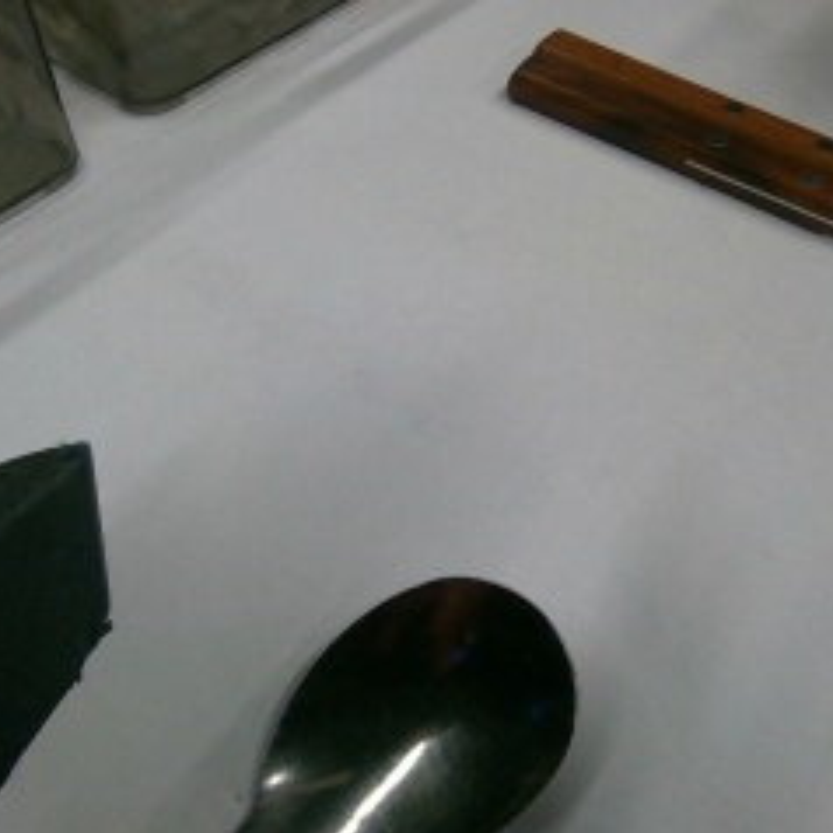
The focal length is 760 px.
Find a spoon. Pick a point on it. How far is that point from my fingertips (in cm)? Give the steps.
Where the fingertips would meet: pixel (470, 470), depth ≈ 11.4 cm
Spoon: pixel (428, 715), depth ≈ 11.1 cm
Forward = object depth - fingertip depth = 11.1 - 11.4 = -0.3 cm
Right of the fingertips ≈ -0.6 cm
Down from the fingertips ≈ 3.6 cm
Distance = √(forward² + right² + down²) = √((-0.3)² + (-0.6)² + 3.6²) = 3.7 cm
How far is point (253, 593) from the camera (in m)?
0.135
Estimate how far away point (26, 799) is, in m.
0.114
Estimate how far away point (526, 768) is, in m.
0.107
